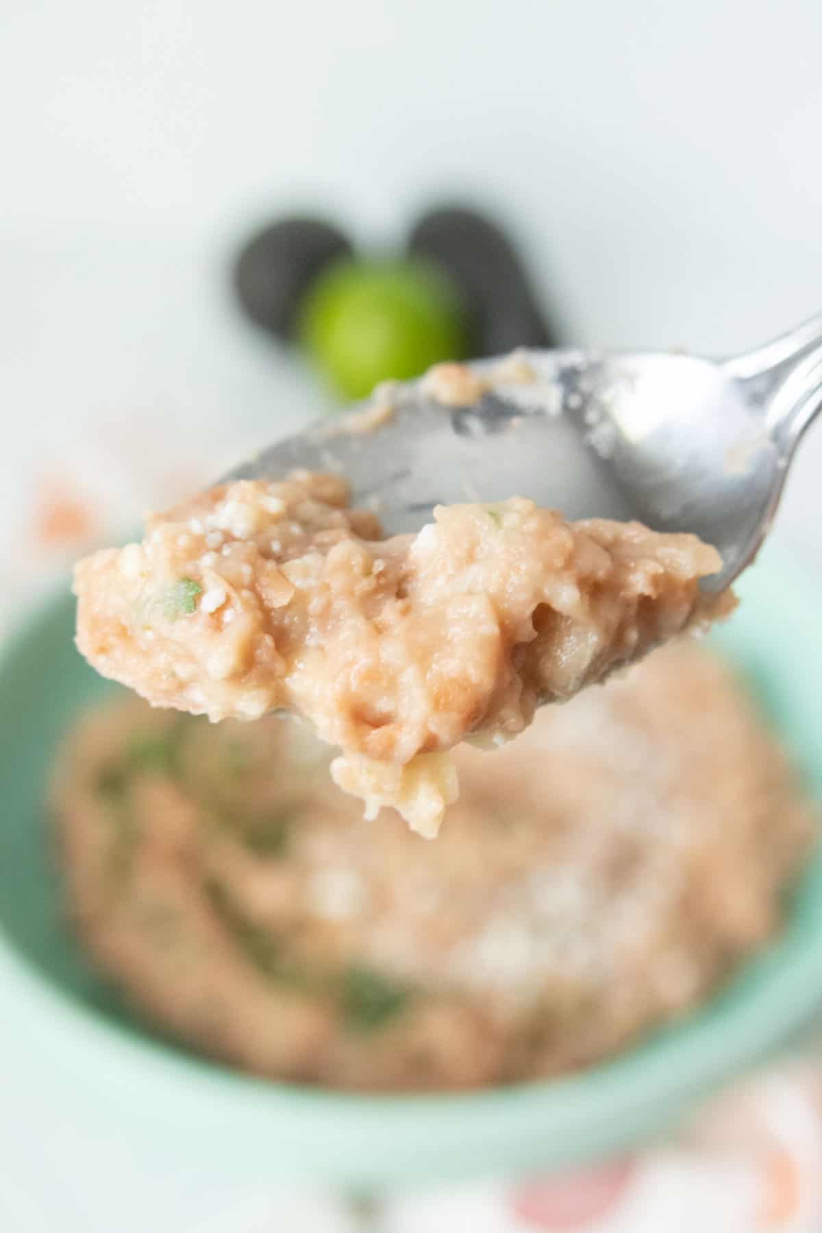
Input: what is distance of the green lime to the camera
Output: about 0.611 metres
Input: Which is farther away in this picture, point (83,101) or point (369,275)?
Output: point (83,101)
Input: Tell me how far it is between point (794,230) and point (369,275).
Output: about 0.165 metres
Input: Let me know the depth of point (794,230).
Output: about 0.699 metres
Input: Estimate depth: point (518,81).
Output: about 0.731 metres
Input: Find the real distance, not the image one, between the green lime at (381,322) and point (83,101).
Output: about 0.197 metres
